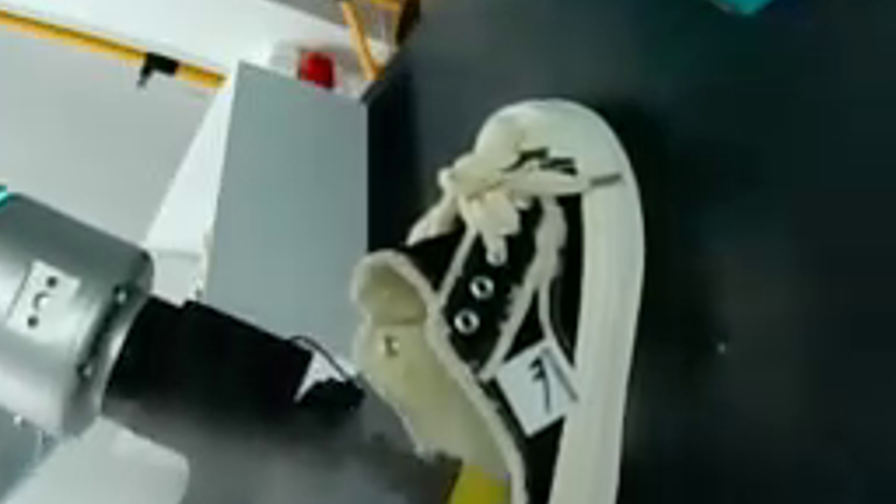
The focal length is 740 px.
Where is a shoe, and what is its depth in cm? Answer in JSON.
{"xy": [502, 316], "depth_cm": 32.3}
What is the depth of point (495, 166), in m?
0.35
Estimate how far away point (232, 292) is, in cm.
55.8
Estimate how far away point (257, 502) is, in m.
0.32
